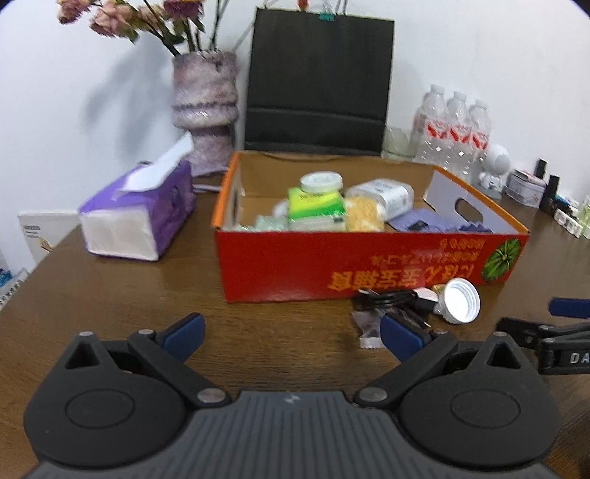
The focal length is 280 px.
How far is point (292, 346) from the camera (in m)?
0.193
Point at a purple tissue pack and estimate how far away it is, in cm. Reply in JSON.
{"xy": [124, 223], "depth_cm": 23.7}
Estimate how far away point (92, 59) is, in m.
0.435
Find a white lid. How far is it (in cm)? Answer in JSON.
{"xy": [320, 182], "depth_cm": 25.7}
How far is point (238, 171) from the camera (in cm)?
35.3
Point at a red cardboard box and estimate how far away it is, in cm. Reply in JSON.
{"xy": [265, 265], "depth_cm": 20.2}
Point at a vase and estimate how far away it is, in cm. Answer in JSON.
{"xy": [205, 92], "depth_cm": 41.1}
